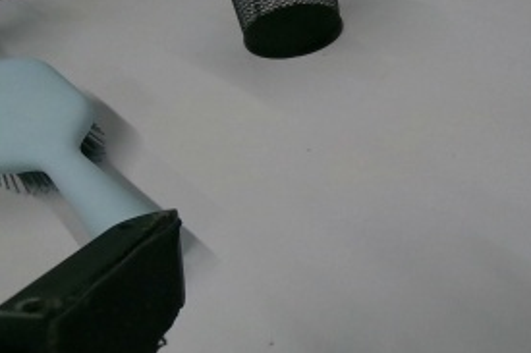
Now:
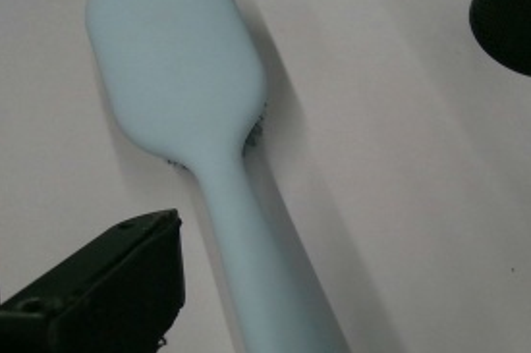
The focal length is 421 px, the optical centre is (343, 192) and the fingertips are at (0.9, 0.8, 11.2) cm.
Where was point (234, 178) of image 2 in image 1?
[77, 161]
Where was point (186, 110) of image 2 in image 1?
[26, 132]
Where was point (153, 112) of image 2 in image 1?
out of view
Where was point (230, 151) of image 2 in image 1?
[69, 146]
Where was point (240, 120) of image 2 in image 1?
[72, 126]
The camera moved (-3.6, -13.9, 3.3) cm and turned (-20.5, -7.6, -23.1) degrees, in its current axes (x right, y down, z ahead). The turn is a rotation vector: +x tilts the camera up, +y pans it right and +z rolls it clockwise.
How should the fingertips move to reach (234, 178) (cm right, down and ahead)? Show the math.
Match in image 1: (77, 161)
Lens distortion: small
Corrected for the turn = (77, 161) rotated by (20.5, 7.6, 23.1) degrees = (184, -92)
Parallax in y = -92 - 178 = -270 px
Pixels from centre = -92 - 192 = -284 px
Depth = (focal length · move down - pixels from centre · move ahead) / parallax = (421 · (-13.9) - (-284) · 3.3) / (-270) = (-5851.9 - (-937.2)) / (-270) = -4914.7 / (-270) = 18.2 cm
Right of the camera = (x - centre x) · depth / focal length = (234 - 343) · 18.2 / 421 = -4.7 cm
Down from the camera = (y - centre y) · depth / focal length = (178 - 192) · 18.2 / 421 = -0.6 cm
From the fingertips = (right, down, depth) - fingertips = (-4.7, -0.6, 18.2) - (0.9, 0.8, 11.2) = (-5.6, -1.4, 7.0) cm
Would closing now pinch that exact spot? no
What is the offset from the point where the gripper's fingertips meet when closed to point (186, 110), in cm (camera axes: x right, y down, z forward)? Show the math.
Match in image 1: (26, 132)
Lens distortion: small
Corrected for the turn = (26, 132) rotated by (20.5, 7.6, 23.1) degrees = (142, -148)
Parallax in y = -148 - 110 = -258 px
Pixels from centre = -148 - 192 = -340 px
Depth = (focal length · move down - pixels from centre · move ahead) / parallax = (421 · (-13.9) - (-340) · 3.3) / (-258) = (-5851.9 - (-1122)) / (-258) = -4729.9 / (-258) = 18.3 cm
Right of the camera = (x - centre x) · depth / focal length = (186 - 343) · 18.3 / 421 = -6.8 cm
Down from the camera = (y - centre y) · depth / focal length = (110 - 192) · 18.3 / 421 = -3.6 cm
From the fingertips = (right, down, depth) - fingertips = (-6.8, -3.6, 18.3) - (0.9, 0.8, 11.2) = (-7.7, -4.4, 7.1) cm
Would closing now pinch that exact spot? no
